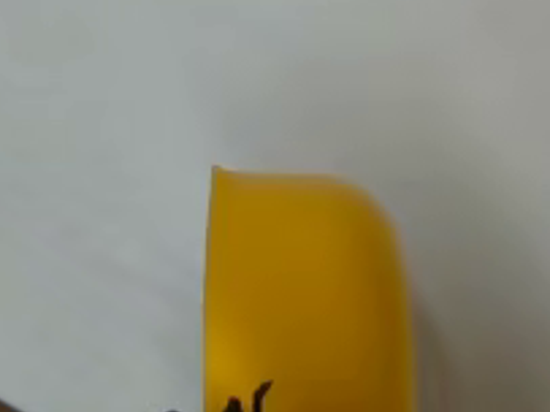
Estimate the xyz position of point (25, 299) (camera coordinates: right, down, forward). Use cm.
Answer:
(-10.9, 4.1, 37.5)

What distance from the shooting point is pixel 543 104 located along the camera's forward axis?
27.0 centimetres

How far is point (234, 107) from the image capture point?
29.4cm

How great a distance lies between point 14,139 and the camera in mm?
325

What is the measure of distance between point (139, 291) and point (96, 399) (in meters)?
0.079

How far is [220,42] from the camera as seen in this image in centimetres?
28.3

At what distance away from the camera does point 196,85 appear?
292mm

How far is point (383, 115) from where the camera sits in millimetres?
281

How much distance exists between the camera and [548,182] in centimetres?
27.9

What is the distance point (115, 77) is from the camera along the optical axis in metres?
0.298

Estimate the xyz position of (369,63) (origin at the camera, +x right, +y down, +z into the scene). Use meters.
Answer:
(0.029, -0.044, 0.275)

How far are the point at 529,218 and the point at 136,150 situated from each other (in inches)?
5.30

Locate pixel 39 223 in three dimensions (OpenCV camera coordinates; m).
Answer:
(-0.095, 0.007, 0.345)

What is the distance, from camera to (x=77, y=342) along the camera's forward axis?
382 mm

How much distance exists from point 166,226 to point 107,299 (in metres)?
0.052
